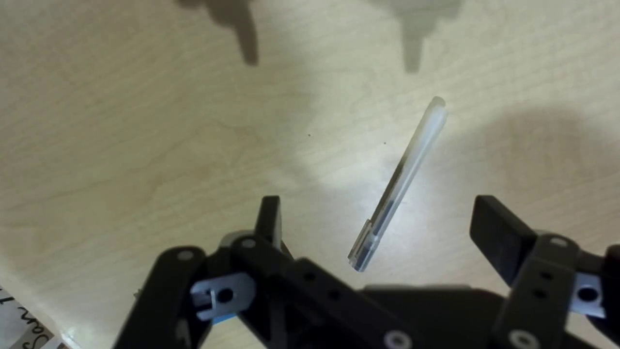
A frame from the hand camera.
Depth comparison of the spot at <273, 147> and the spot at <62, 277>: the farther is the spot at <62, 277>.
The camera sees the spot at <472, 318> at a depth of 3.4 inches.
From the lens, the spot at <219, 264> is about 4.4 inches away.
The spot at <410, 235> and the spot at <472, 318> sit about 7.5 inches from each other.
